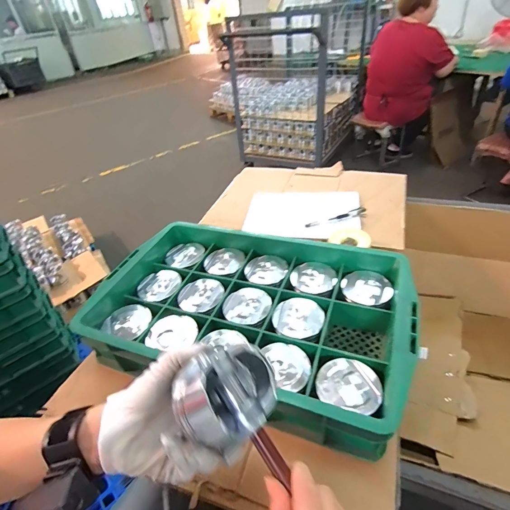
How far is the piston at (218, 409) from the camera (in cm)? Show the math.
Endpoints: (225, 345), (226, 461)
Actual size ≈ 10.9 cm
Size in the image = √((226 - 225)² + (461 - 345)²) = 116 px
Focal length ≈ 320 px
Distance from the camera = focal length × actual size / size in the image = 320 × 10.9 / 116 = 30.1 cm
